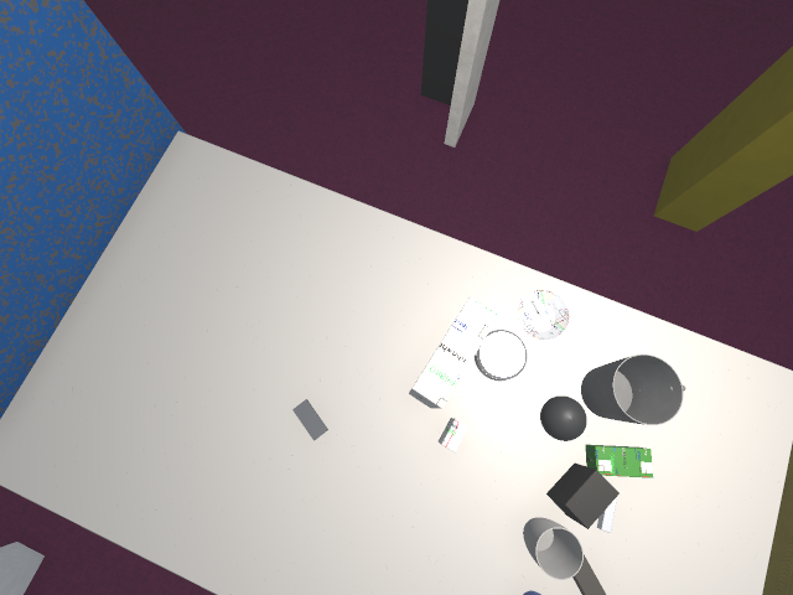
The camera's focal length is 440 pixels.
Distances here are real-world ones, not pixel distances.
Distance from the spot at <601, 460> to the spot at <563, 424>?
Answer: Roughly 3.6 inches.
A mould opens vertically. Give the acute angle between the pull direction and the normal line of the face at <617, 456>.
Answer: Roughly 0°.
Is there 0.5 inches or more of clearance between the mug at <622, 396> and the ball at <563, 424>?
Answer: Yes.
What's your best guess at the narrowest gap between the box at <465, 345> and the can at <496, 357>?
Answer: Roughly 0.4 inches.
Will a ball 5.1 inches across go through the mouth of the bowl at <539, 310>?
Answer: No.
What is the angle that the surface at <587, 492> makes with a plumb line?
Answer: Roughly 89°.
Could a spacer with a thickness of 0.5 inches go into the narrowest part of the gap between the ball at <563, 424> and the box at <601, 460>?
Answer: Yes.
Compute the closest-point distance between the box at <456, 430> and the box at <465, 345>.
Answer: Roughly 1.4 inches.
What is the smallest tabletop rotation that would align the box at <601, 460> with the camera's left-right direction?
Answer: Roughly 3°.
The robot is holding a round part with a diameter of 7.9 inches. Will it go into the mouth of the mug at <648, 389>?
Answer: No.
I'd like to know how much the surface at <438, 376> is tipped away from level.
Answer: Roughly 0°.
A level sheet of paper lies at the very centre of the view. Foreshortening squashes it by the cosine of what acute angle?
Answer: Roughly 14°.
